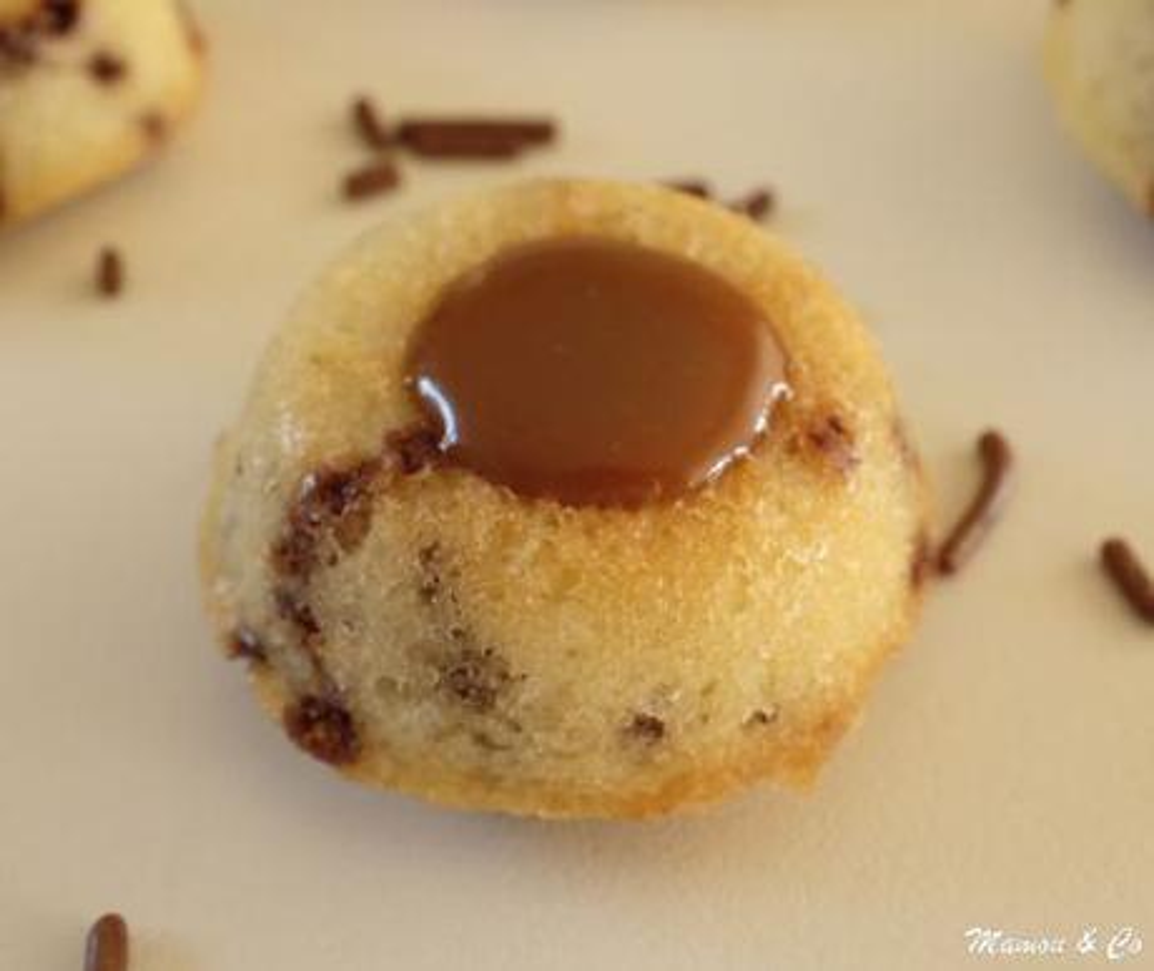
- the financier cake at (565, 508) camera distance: 15.1 cm
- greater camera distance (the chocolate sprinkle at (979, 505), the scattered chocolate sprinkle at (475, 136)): the scattered chocolate sprinkle
